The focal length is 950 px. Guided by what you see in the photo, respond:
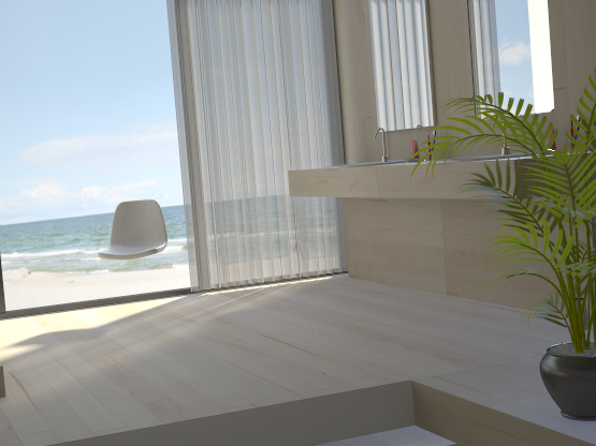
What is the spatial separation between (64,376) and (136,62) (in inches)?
502

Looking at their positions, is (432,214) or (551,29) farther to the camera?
(432,214)

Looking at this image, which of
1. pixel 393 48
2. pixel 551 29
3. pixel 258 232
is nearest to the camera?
pixel 551 29

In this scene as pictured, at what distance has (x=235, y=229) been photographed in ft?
21.0

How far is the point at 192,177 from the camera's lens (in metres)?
6.27

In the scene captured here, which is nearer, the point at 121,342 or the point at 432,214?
the point at 121,342

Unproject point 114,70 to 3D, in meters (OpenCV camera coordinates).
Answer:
(-3.15, -2.63, 16.11)

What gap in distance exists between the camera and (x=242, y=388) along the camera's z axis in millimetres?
3630

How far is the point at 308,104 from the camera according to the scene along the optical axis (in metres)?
6.57

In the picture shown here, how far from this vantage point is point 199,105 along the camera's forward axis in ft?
20.5

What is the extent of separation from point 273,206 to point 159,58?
34.2 feet

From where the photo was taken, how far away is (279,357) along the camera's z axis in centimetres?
415

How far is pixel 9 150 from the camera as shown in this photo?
51.4ft

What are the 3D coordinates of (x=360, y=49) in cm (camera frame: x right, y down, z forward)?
(42, -117, 644)

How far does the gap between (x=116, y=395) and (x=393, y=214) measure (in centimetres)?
278

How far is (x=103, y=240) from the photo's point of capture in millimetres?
16216

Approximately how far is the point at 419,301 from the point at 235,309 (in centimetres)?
106

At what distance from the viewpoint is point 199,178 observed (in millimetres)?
6236

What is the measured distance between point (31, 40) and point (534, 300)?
501 inches

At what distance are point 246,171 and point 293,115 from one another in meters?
0.51

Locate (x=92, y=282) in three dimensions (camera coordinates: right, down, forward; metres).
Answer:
(-3.54, 1.03, 16.20)

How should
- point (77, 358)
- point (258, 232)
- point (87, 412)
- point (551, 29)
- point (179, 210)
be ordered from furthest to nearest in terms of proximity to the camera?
point (179, 210) → point (258, 232) → point (551, 29) → point (77, 358) → point (87, 412)

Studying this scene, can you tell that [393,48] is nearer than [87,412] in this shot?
No
